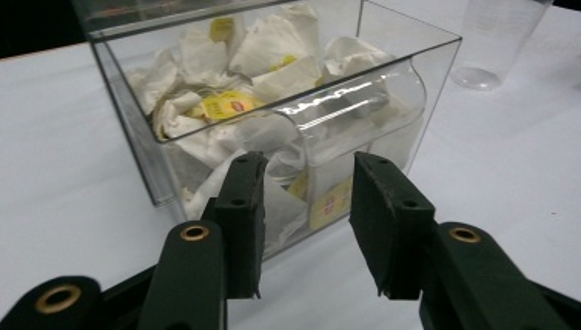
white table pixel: <25, 153>
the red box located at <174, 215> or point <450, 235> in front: no red box visible
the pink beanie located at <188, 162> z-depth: no pink beanie in view
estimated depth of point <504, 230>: 8.1 inches
